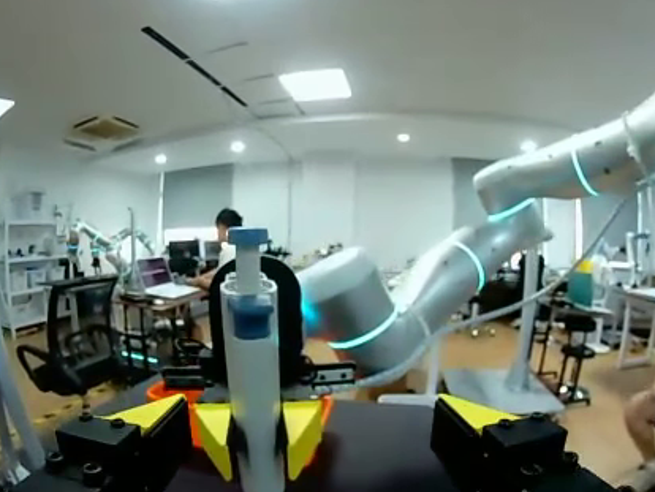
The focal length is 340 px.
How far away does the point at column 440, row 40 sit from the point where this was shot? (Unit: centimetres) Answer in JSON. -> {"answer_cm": 211.2}
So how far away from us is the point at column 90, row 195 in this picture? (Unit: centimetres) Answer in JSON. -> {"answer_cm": 442.2}
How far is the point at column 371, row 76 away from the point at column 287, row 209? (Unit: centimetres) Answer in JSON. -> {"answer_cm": 305.5}
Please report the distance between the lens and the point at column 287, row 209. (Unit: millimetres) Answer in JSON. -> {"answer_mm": 5523}
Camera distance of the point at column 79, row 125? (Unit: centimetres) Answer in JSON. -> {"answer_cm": 308.7}
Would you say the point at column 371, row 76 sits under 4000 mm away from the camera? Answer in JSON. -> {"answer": true}
